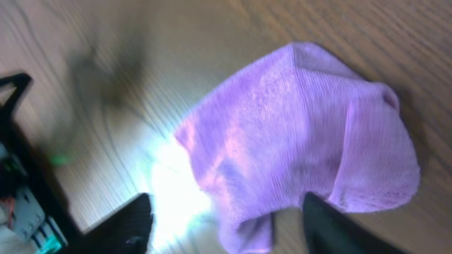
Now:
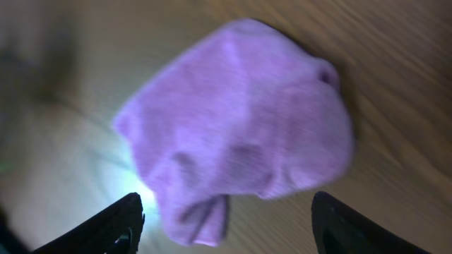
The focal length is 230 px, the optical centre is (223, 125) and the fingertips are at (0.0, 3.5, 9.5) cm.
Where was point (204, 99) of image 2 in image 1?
[260, 114]
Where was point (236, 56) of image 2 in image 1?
[297, 77]
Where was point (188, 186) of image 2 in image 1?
[237, 201]
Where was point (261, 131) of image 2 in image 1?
[320, 150]
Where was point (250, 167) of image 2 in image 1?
[305, 186]
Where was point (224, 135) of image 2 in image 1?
[281, 152]
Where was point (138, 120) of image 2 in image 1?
[196, 131]
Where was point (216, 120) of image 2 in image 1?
[273, 135]
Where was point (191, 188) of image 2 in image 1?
[241, 203]
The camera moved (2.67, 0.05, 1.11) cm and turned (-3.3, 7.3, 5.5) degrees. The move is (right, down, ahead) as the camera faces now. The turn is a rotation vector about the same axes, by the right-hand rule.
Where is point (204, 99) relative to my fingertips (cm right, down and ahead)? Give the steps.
In image 1: (260, 114)
Lens distortion: small
Without the rotation = (260, 114) rotated by (3.3, -7.3, -5.5) degrees = (229, 99)
Shift in x = 229 - 204 = 25 px
Pixels from centre = 229 - 223 = 6 px
Depth = (focal length × move right - pixels from centre × move ahead) / shift = (230 × 2.67 - 6 × 1.11) / 25 = (614.1 - 6.66) / 25 = 607.44 / 25 = 24.3 cm
Right of the camera = (x - centre x) × depth / focal length = (204 - 223) × 24.3 / 230 = -2.0 cm
Down from the camera = (y - centre y) × depth / focal length = (99 - 125) × 24.3 / 230 = -2.7 cm
Offset = (right, down, depth) - fingertips = (-2.0, -2.7, 24.3) - (0.0, 3.5, 9.5) = (-2.0, -6.2, 14.8) cm
Between the fingers? no
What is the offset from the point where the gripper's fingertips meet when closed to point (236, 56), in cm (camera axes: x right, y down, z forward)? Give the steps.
In image 1: (297, 77)
Lens distortion: small
Without the rotation = (297, 77) rotated by (3.3, -7.3, -5.5) degrees = (261, 59)
Shift in x = 261 - 236 = 25 px
Pixels from centre = 261 - 223 = 38 px
Depth = (focal length × move right - pixels from centre × move ahead) / shift = (230 × 2.67 - 38 × 1.11) / 25 = (614.1 - 42.18) / 25 = 571.92 / 25 = 22.9 cm
Right of the camera = (x - centre x) × depth / focal length = (236 - 223) × 22.9 / 230 = 1.3 cm
Down from the camera = (y - centre y) × depth / focal length = (56 - 125) × 22.9 / 230 = -6.9 cm
Offset = (right, down, depth) - fingertips = (1.3, -6.9, 22.9) - (0.0, 3.5, 9.5) = (1.3, -10.4, 13.4) cm
Between the fingers? no
